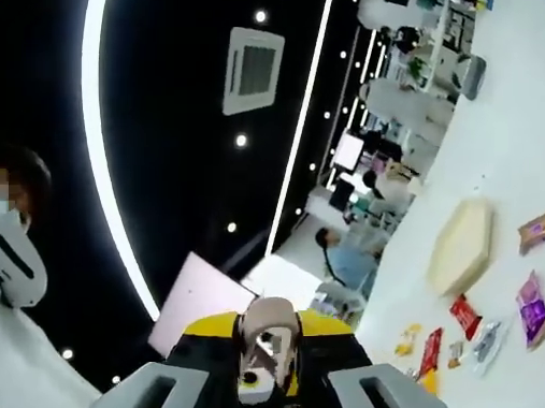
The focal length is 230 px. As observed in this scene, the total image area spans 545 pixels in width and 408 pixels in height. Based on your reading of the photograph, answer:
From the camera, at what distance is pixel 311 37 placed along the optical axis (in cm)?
293.9

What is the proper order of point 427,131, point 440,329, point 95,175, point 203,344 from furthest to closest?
point 427,131
point 95,175
point 440,329
point 203,344

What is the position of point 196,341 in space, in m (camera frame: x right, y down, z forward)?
(-0.029, 0.052, 0.071)

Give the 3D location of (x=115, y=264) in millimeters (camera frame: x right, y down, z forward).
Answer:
(-1904, 734, 2216)

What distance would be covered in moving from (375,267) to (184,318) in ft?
5.585

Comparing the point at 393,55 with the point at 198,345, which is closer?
the point at 198,345

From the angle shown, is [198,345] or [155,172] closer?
[198,345]

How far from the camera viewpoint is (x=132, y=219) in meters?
2.087

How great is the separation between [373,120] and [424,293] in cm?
629.7

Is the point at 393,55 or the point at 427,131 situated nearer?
the point at 427,131

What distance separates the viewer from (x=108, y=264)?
2.113 m

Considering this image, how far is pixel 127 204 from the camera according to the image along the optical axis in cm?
195.2

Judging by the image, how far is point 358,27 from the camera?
4265 millimetres

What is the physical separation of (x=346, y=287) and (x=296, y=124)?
3033 mm

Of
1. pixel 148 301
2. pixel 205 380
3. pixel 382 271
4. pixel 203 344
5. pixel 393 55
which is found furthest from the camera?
pixel 393 55

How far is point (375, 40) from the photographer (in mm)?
4677

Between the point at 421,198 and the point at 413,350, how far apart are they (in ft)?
2.455

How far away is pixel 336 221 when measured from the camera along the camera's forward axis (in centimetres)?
617.7

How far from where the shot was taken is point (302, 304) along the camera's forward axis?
517.5 centimetres

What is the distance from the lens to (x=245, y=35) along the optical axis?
1772 mm

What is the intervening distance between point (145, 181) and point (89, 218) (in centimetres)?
72.4

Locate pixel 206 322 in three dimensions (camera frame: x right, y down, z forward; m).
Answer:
(-0.028, 0.052, 0.086)

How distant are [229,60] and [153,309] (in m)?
3.125
